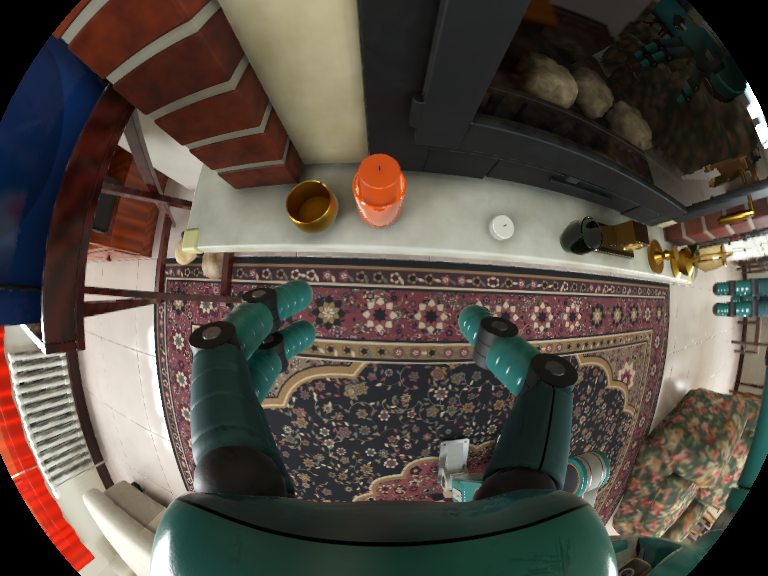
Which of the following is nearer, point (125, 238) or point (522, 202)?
point (522, 202)

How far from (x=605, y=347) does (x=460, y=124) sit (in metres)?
1.055

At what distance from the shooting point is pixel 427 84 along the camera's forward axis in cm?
16.0

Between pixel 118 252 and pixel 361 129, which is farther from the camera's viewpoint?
pixel 118 252

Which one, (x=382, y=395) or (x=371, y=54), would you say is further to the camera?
(x=382, y=395)

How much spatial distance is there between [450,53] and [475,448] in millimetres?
960

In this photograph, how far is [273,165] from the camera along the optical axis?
0.293 metres

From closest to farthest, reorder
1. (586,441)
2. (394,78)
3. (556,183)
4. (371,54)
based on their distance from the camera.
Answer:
(371,54) < (394,78) < (556,183) < (586,441)

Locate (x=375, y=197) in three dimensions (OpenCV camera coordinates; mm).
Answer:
(-9, -99, 263)

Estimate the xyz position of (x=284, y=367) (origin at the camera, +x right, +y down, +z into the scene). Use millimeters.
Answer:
(-48, 38, 111)

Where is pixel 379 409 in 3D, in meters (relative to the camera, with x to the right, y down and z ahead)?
(-0.014, 0.370, 0.707)

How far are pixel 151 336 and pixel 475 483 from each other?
1.202 metres

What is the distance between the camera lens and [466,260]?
741 millimetres

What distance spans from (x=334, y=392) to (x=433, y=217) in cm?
59.1

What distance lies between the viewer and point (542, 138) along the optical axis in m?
0.205

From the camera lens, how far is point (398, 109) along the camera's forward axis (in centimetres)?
21.9

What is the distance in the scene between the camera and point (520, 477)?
38 mm

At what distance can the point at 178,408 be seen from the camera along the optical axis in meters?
0.691

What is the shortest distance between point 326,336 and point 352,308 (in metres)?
0.114

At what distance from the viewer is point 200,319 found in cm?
71.4

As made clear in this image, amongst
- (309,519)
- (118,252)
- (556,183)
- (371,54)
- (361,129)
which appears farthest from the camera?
(118,252)

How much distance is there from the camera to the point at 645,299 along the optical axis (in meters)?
0.741

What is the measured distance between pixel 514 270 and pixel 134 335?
1546 mm
